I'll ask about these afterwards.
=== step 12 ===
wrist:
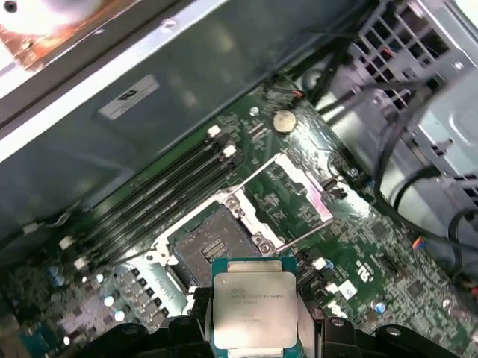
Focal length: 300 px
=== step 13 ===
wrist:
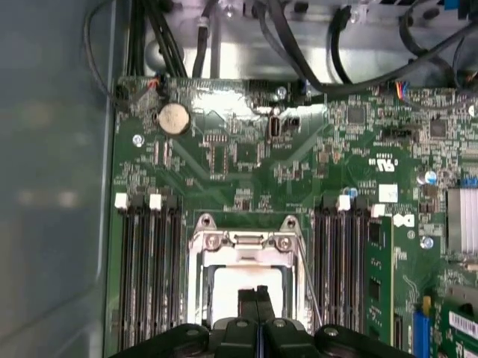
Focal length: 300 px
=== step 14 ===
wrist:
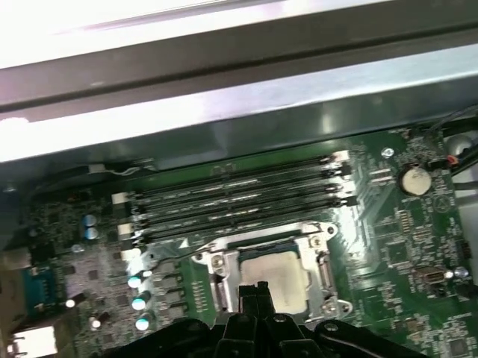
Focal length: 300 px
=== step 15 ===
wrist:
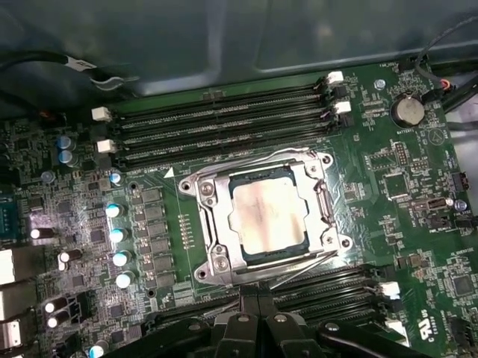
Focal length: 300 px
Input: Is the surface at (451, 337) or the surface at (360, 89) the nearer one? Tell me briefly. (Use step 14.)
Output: Looks like the surface at (360, 89).
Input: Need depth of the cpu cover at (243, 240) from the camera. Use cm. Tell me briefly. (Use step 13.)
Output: Looks like 18.8 centimeters.
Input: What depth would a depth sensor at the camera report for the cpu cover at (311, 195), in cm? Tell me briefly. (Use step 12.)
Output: Roughly 25.2 centimeters.
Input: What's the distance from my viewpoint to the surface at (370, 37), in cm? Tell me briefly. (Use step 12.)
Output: Roughly 23.9 centimeters from the viewpoint.
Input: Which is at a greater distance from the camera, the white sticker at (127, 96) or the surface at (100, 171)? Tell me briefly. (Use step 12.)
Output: The surface at (100, 171) is further away.
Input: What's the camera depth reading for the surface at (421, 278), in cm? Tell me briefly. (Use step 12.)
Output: Depth: 25.0 centimeters.
